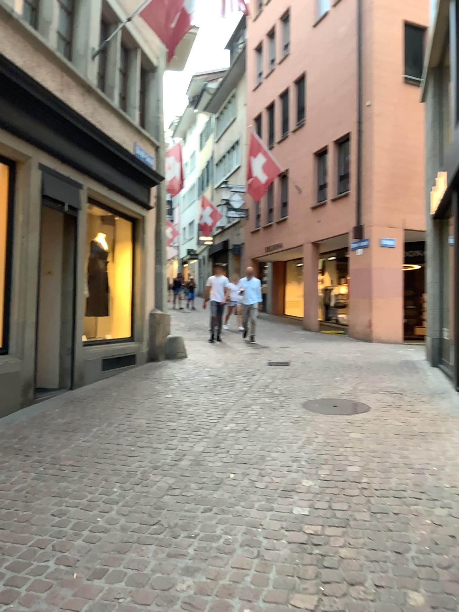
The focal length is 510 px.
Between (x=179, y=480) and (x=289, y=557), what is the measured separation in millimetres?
1148

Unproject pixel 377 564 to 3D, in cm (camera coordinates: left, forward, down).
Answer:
(-69, 235, 122)

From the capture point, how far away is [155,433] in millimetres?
4473

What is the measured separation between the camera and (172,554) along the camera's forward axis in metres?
2.46

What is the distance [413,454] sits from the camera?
3789mm

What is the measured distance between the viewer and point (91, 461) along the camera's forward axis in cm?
372

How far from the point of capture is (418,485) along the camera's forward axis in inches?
127

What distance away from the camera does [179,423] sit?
4773mm

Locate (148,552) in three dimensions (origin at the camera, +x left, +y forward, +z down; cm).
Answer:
(39, 248, 123)

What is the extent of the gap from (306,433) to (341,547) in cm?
192

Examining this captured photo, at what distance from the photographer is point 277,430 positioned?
451cm

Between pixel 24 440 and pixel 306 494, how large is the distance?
2.39 meters

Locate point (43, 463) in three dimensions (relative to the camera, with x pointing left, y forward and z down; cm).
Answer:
(133, 365, 118)

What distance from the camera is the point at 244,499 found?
10.1ft

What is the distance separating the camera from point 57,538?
2617 mm
